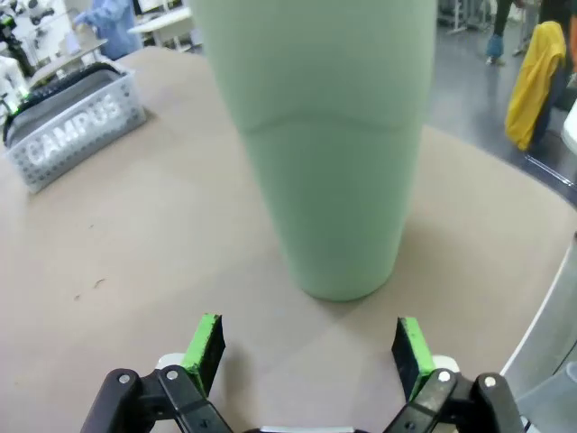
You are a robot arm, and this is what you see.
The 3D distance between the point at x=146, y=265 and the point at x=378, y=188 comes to 176 mm.
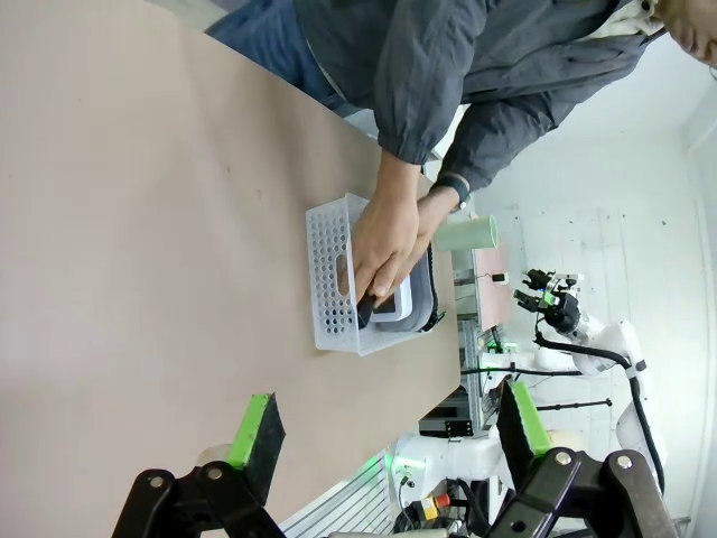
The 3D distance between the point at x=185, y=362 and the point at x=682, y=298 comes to 3477 mm.
